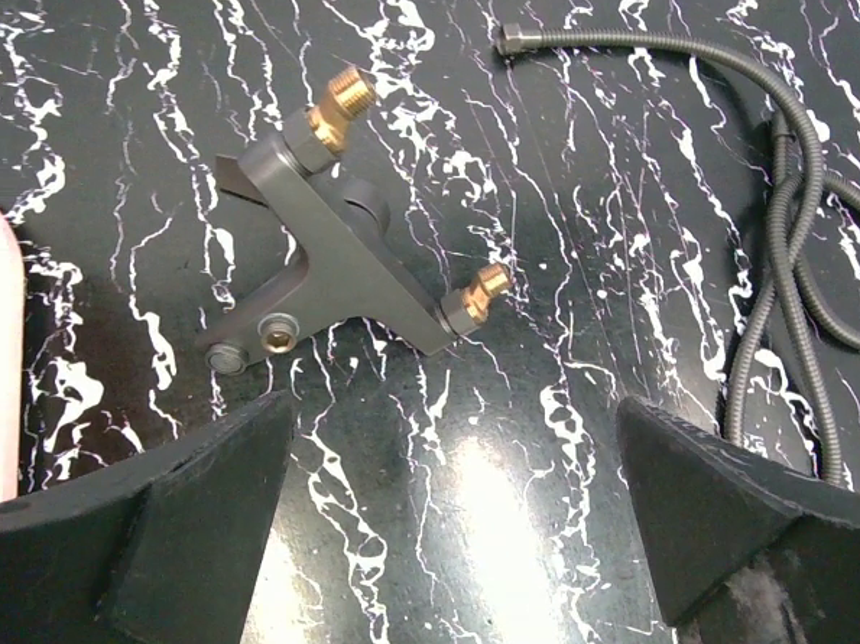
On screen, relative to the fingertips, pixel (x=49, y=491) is lower.
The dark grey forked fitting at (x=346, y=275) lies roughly 0.187 m from the fingertips.
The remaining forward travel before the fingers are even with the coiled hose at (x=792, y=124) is 0.338 m.
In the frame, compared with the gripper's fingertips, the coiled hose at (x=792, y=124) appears higher.
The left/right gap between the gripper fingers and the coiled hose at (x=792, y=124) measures 0.267 m to the right.
